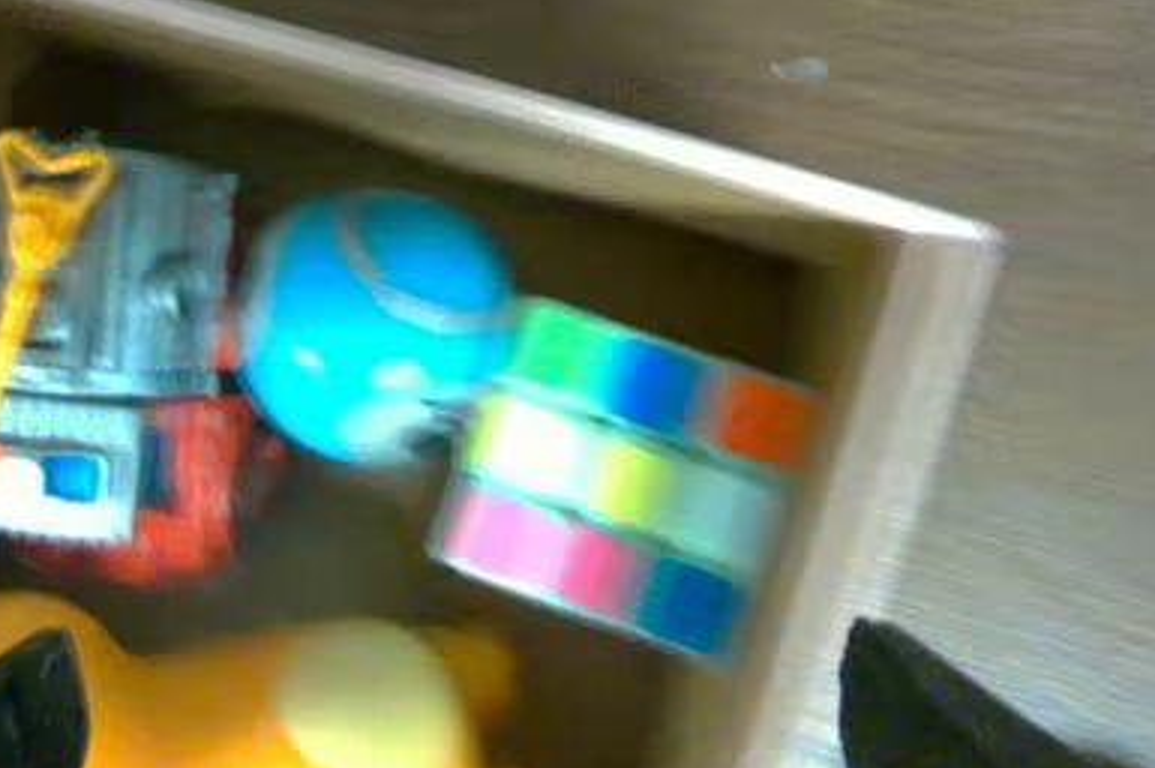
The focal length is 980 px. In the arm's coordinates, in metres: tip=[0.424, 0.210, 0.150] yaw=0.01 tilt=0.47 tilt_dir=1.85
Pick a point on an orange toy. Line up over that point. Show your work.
Orange toy: at (280, 760)
Spot straight below the gripper: (503, 521)
Offset right in the image ≈ -0.040 m
Offset up in the image ≈ -0.045 m
Image right, in the arm's axes = (cos(yaw), sin(yaw)) = (cos(0.01), sin(0.01)) = (1.000, 0.010)
Image up, in the arm's axes = (-sin(yaw), cos(yaw)) = (-0.010, 1.000)
Move = offset right * image right + offset up * image up = -0.040 * (1.000, 0.010) + (-0.045) * (-0.010, 1.000) = (-0.040, -0.045) m
New position = tip + move = (0.424, 0.210) + (-0.040, -0.045) = (0.384, 0.165) m
Distance to move = sqrt((-0.040)^2 + (-0.045)^2) = 0.060 m
Lined up before the move (within 0.02 m)? 0.060 >= 0.02, so no
